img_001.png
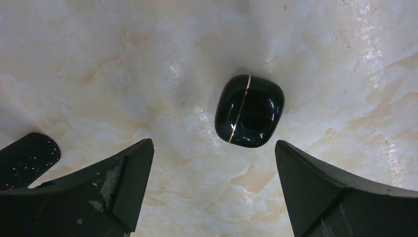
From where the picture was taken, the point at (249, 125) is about 14.9cm away.
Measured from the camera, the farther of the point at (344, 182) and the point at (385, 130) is the point at (385, 130).
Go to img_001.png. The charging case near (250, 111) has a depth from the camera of 14.4cm.
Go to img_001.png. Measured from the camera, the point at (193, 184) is 21.4cm away.
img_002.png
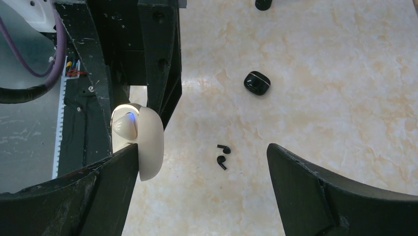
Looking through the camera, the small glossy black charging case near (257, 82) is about 44.9cm away.
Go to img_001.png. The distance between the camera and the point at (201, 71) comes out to 15.8cm.
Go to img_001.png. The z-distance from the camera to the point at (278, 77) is 15.3cm.
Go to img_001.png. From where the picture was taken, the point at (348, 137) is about 16.8cm away.
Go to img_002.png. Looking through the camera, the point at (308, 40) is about 48.8cm away.
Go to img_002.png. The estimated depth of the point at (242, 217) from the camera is 41.4cm.
